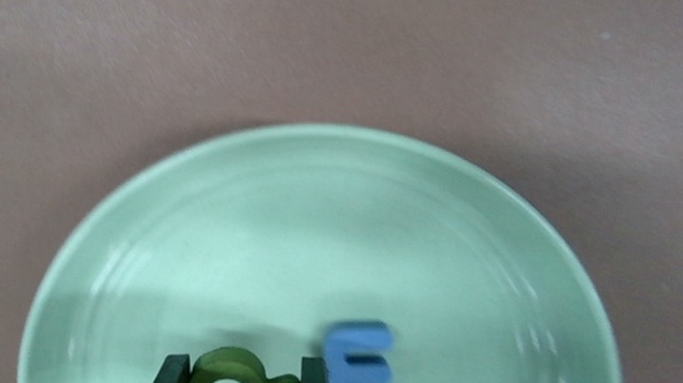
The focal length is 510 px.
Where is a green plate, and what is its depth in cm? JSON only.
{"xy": [263, 236], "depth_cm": 18.0}
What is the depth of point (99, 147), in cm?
18.0
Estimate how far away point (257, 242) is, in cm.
18.0
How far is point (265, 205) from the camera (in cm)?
17.6
